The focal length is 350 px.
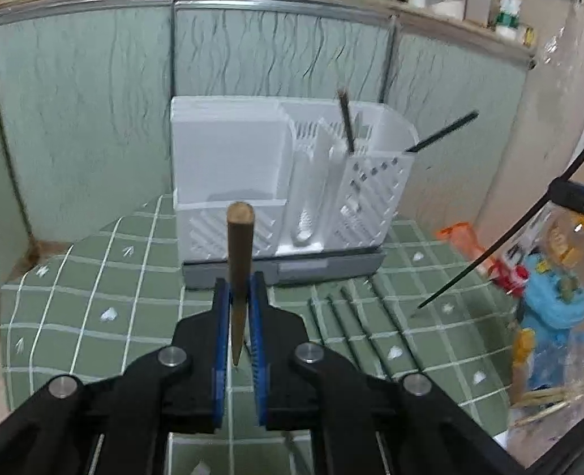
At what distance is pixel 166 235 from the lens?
424mm

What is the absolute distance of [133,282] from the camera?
35.1cm

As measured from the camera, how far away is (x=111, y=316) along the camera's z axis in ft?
1.020

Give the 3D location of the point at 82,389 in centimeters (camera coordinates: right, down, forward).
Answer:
(-4.5, 3.6, 6.2)

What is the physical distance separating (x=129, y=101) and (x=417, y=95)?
2.069ft

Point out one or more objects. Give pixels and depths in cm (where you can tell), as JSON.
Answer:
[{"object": "brown wooden chopstick", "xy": [238, 248]}, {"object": "green checked tablecloth", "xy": [121, 299], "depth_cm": 33.1}, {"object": "white utensil holder", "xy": [286, 191], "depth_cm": 32.4}]

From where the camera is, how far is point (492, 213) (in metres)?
0.925

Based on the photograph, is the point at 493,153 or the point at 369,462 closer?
the point at 369,462

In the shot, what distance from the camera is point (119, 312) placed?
0.317m

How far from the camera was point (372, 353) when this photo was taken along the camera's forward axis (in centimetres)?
33.9

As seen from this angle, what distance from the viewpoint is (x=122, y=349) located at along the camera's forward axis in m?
0.288

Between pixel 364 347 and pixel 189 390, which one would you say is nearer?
pixel 189 390

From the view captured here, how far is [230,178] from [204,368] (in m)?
0.251

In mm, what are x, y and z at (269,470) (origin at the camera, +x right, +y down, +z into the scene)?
(-10, 188, 235)

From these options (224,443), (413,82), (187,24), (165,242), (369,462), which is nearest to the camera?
(369,462)

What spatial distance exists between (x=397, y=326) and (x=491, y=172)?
2.440 feet

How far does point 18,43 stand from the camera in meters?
0.480

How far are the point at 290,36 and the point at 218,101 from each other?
1.321 feet
